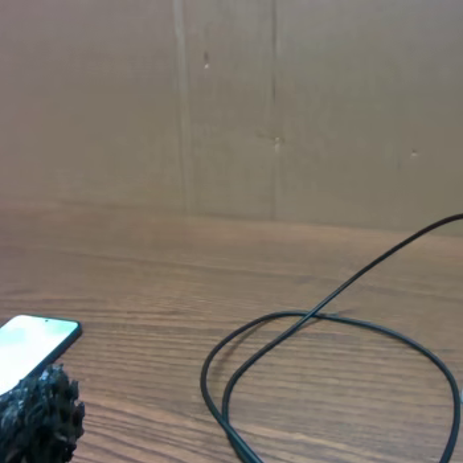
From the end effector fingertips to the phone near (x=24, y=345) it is three hundred seventy-eight millimetres.
